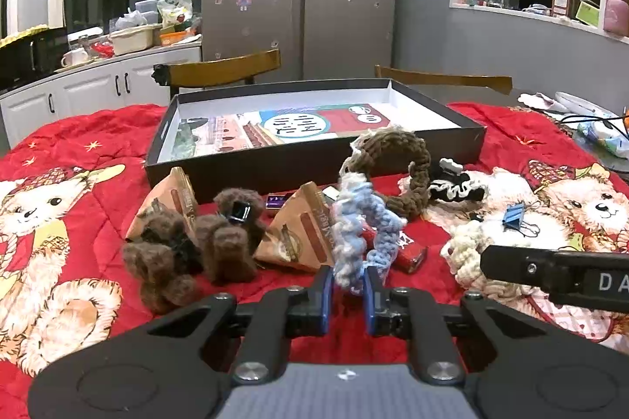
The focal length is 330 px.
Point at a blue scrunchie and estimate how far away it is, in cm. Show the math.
Pixel: (357, 200)
Edge pixels: (348, 289), (375, 194)
Apparent size = √((375 - 348)² + (289 - 194)²) = 99 px
Physical size ≈ 4.6 cm
Distance = focal length · physical size / apparent size = 330 · 4.6 / 99 = 15.3 cm
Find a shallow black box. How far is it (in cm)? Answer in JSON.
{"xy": [282, 167], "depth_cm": 25.5}
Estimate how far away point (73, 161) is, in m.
0.304
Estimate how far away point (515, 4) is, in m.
1.058
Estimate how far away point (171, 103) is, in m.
0.353
